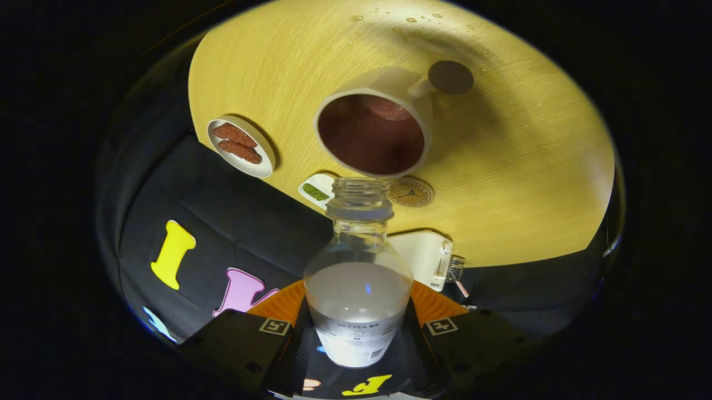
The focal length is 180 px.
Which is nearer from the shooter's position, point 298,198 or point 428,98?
point 428,98

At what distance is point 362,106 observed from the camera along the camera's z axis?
0.548 ft

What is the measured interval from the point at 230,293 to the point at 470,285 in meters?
1.240

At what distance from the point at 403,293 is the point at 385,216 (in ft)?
0.165

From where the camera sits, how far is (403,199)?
0.345 meters

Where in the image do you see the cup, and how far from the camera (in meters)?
(378,124), 0.179 meters

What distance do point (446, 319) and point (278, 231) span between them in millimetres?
624

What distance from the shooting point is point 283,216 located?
61.9 cm

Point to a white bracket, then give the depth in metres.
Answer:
(425, 258), 0.369 metres

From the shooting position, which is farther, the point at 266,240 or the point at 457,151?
the point at 266,240

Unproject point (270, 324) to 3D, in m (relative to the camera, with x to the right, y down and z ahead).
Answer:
(-0.045, 0.067, 0.064)

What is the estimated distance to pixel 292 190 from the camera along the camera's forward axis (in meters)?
0.506

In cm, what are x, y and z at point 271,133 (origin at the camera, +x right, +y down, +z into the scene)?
(-16.6, -16.0, 28.7)

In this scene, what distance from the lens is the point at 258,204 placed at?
590 mm

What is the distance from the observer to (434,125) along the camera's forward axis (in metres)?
0.180

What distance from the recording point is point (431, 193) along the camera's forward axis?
0.299 meters

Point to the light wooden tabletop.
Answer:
(528, 155)

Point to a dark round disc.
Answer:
[450,76]

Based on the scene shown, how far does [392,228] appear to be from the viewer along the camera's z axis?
1.678 feet

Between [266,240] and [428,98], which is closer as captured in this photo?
[428,98]

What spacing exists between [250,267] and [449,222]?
0.630 metres

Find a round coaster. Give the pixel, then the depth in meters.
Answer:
(410,191), 0.314 meters

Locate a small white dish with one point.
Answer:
(317, 190)
